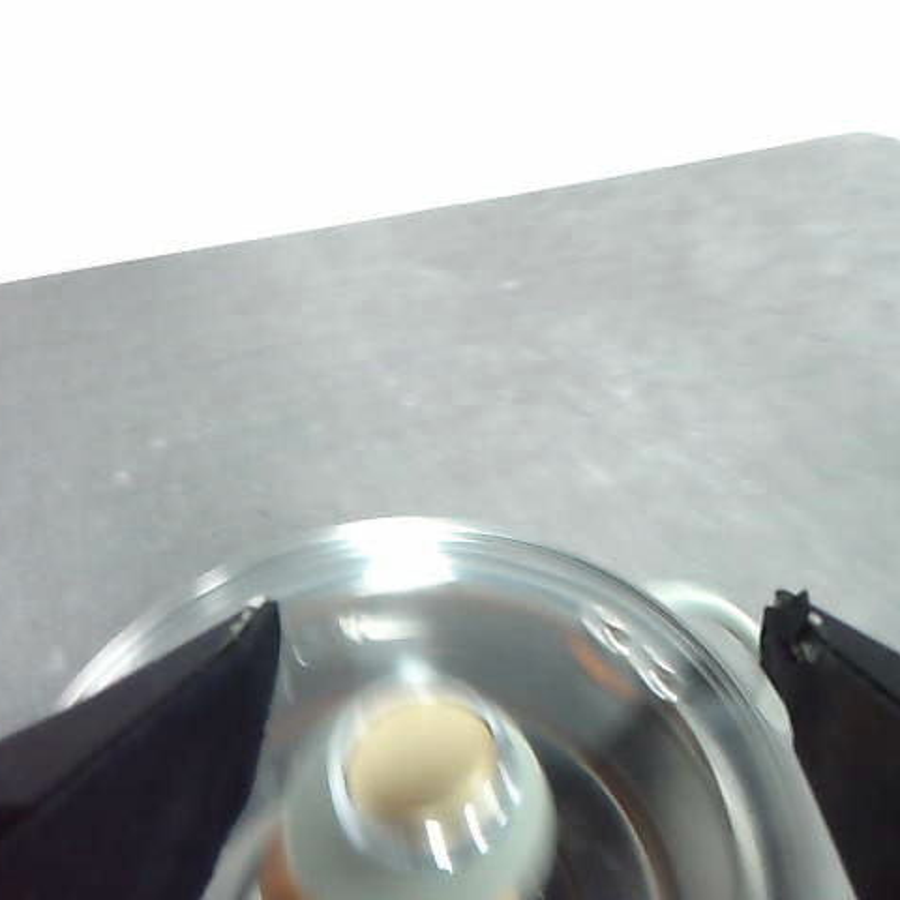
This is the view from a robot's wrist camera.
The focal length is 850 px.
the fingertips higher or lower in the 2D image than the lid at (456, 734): higher
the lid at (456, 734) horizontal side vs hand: left
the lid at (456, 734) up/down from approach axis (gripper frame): down: 7.1 centimetres
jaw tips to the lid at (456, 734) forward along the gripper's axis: 6.3 centimetres
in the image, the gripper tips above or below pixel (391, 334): below
